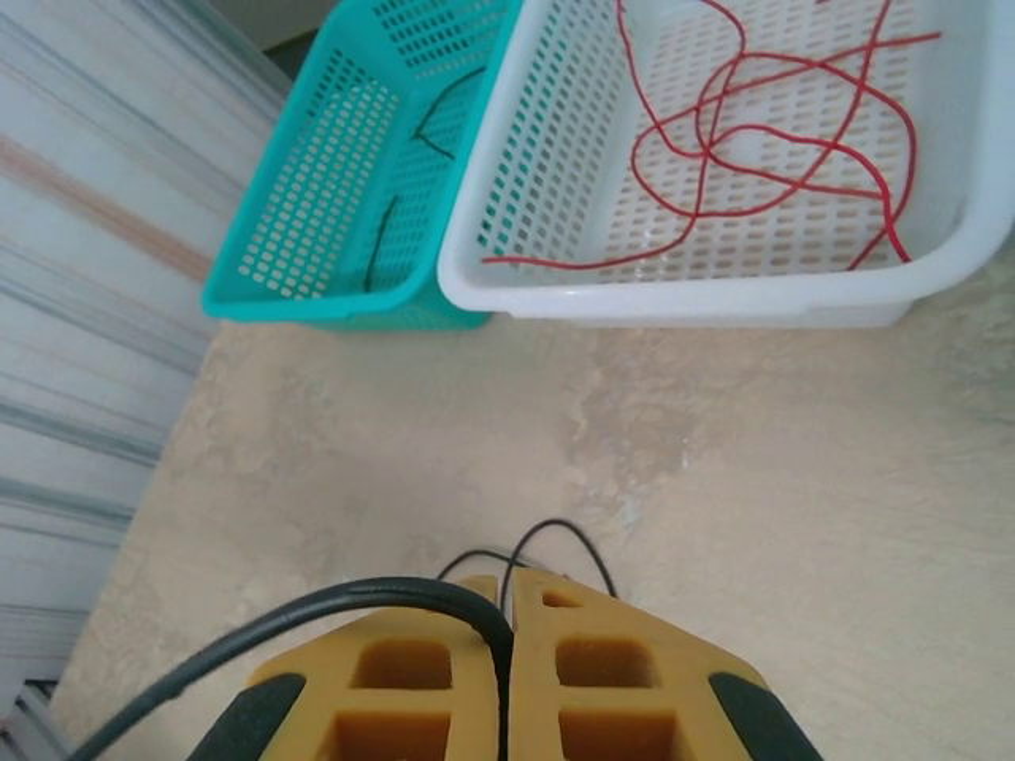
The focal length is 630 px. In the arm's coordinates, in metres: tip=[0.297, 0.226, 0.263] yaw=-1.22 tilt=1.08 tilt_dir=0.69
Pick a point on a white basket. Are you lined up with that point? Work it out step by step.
White basket: at (551, 191)
Going straight down, the gripper lands at: (508, 601)
Gap right in the image ≈ -0.086 m, ignoring height (the point only appears right of the landing spot because of the viewpoint)
Gap up in the image ≈ 0.295 m
Image right, in the arm's axes = (cos(yaw), sin(yaw)) = (cos(-1.22), sin(-1.22)) = (0.344, -0.939)
Image up, in the arm's axes = (-sin(yaw), cos(yaw)) = (0.939, 0.344)
Move = gap right * image right + gap up * image up = -0.086 * (0.344, -0.939) + 0.295 * (0.939, 0.344) = (0.247, 0.182) m
Goal = tip + move = (0.297, 0.226) + (0.247, 0.182) = (0.544, 0.408) m
Distance to move = sqrt(0.247^2 + 0.182^2) = 0.307 m
Lined up (within 0.02 m)? 0.307 >= 0.02, so no
